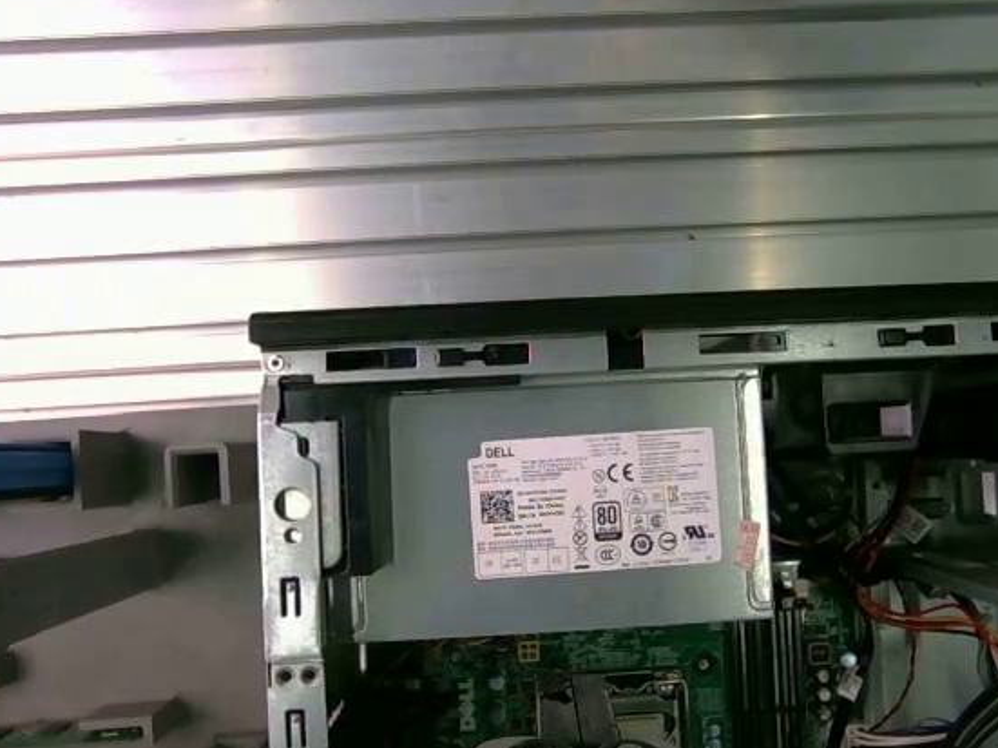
Confirm or deny: the white sticker located at column 591, row 502 is wider than 1 inch.
a: Yes
b: No
Answer:
a: Yes
Guess how far the white sticker located at column 591, row 502 is from the lens.
a: 81.8 inches
b: 8.8 inches
c: 38.9 inches
d: 18.5 inches
Answer:
b: 8.8 inches
How long is the white sticker located at column 591, row 502 from one end to the other?
a: 3.0 inches
b: 1.8 inches
c: 1.0 inches
Answer:
a: 3.0 inches
